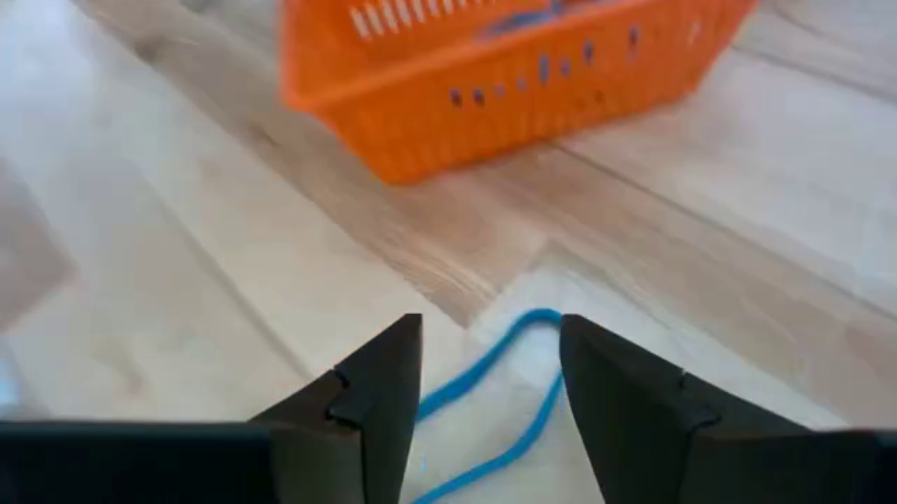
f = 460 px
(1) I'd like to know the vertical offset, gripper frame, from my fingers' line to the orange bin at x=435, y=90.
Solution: 5.4cm up.
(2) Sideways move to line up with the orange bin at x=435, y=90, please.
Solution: 1.4cm to the left.
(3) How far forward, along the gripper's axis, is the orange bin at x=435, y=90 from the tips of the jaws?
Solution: 4.2cm.
